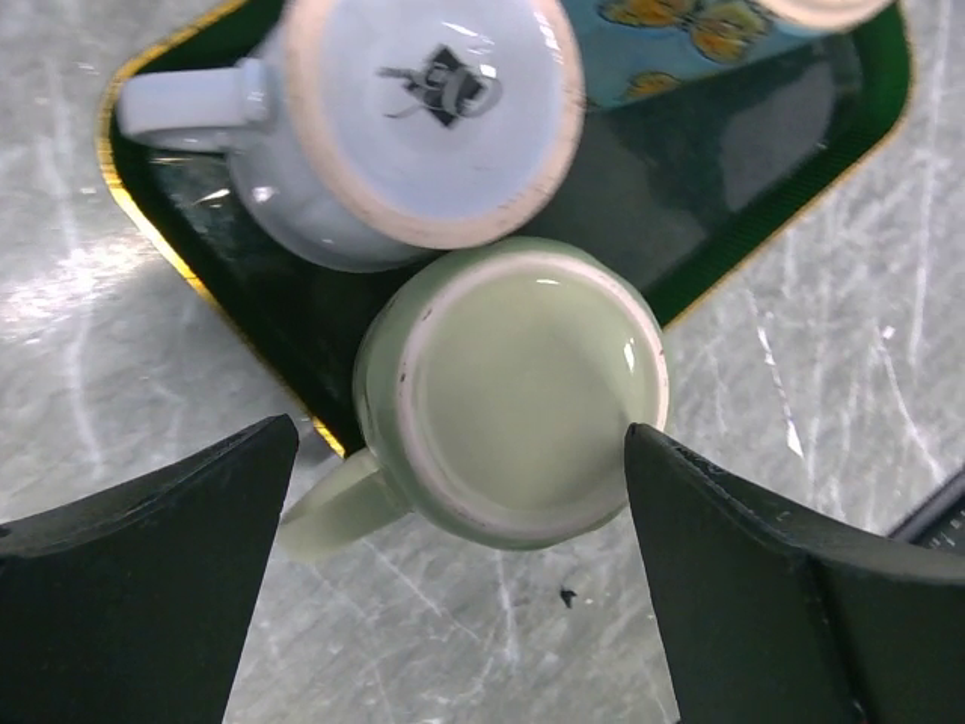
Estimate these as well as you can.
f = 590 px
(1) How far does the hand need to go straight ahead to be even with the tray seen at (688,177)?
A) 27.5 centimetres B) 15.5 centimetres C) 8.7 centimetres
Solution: B
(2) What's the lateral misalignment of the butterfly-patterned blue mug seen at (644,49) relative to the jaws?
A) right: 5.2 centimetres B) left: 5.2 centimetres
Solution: A
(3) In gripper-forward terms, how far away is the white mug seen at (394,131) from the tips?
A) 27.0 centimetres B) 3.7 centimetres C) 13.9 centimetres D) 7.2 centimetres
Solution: B
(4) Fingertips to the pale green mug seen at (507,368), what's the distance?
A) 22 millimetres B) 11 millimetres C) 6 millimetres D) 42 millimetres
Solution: A
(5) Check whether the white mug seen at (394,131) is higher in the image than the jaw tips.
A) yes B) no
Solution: A
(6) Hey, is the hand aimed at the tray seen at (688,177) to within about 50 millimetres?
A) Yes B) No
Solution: B
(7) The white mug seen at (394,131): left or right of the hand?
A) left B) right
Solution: A
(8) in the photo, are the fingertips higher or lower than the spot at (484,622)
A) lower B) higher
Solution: B
